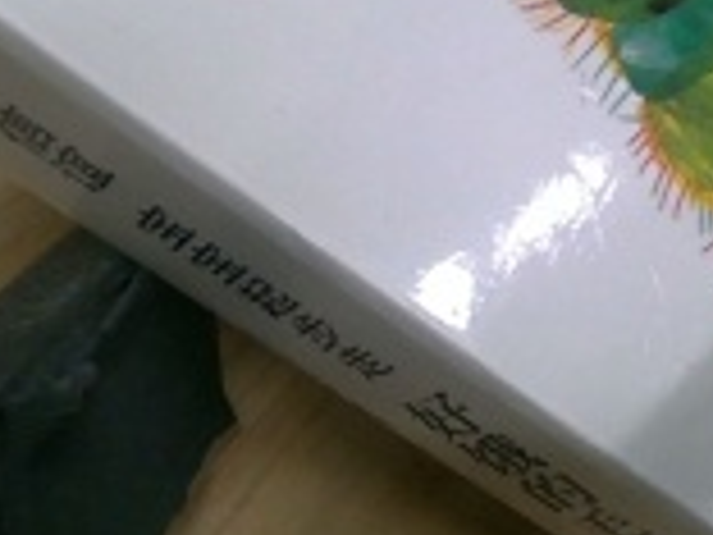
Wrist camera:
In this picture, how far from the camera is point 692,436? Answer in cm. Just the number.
7.9
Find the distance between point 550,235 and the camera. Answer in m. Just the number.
0.077
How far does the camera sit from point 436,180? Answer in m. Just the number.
0.074
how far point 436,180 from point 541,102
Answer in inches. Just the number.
0.5
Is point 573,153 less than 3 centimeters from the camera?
No.
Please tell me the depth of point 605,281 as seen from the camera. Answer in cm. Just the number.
7.8
